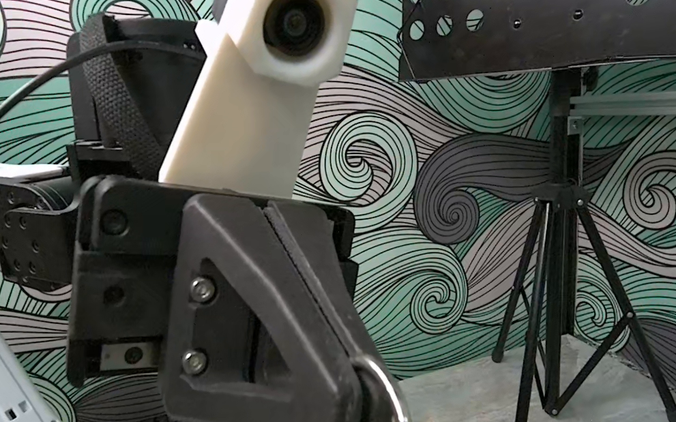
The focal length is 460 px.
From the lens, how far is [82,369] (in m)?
0.14

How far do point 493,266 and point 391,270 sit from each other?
18.8 centimetres

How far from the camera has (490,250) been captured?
0.81m

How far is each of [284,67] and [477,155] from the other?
0.68 m

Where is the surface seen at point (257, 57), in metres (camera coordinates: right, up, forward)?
(-0.025, 0.044, 0.143)

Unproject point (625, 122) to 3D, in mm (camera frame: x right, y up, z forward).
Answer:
(447, 128, 729)

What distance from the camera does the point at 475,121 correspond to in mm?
762

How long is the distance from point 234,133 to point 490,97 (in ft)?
2.25

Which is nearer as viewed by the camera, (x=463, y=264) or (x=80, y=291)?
(x=80, y=291)

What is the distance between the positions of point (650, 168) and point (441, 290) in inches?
14.12

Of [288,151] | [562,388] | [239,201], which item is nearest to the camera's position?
[239,201]

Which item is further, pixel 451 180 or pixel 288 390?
pixel 451 180

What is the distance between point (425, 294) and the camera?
0.80 metres

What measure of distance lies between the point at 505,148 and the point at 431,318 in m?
0.30

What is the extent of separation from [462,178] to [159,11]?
0.52 m

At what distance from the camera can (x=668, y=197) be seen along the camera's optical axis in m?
0.68

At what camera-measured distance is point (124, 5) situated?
0.60 meters

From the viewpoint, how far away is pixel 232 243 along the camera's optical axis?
121 millimetres

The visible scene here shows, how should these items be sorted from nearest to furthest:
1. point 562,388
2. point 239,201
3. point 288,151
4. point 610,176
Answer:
point 239,201, point 288,151, point 562,388, point 610,176

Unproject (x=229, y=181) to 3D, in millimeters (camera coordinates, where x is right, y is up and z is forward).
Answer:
(-37, 9, 156)

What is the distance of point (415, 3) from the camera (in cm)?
65.5

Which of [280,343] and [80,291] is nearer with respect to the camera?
[280,343]

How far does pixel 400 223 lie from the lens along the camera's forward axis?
76.6 cm
